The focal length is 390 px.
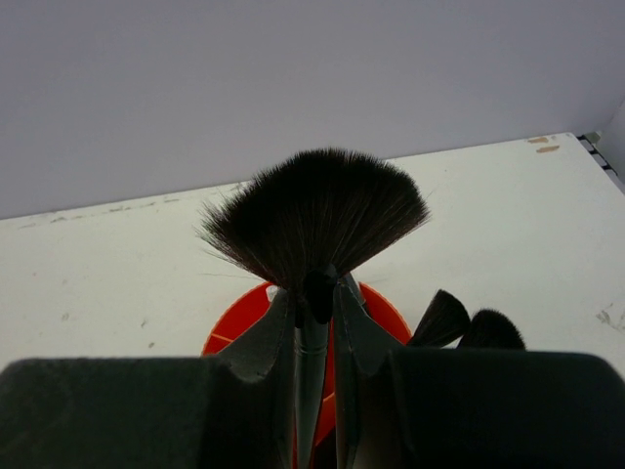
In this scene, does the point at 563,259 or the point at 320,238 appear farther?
the point at 563,259

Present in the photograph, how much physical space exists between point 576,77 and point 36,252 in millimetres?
667

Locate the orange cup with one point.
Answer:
(234, 327)

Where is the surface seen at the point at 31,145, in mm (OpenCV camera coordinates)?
(-315, -101, 419)

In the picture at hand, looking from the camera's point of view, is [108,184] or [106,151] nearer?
[106,151]

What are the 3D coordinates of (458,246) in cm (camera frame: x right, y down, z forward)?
(15.0, 1.0, 40.7)

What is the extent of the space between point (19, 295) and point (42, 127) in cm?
18.5

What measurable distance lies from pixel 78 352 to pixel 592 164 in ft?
1.993

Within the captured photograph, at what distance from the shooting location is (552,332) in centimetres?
34.3

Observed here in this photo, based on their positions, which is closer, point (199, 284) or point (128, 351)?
point (128, 351)

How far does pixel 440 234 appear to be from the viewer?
16.49 inches

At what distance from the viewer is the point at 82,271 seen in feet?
1.413

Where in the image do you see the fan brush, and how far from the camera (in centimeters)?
(314, 210), 12.2 centimeters

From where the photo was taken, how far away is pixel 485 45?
39.5cm

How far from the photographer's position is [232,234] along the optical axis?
4.93 inches

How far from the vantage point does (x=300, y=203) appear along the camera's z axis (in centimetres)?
12.2

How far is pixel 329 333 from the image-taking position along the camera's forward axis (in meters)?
0.140

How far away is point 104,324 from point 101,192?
0.183 m

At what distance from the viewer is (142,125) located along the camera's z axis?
0.418m
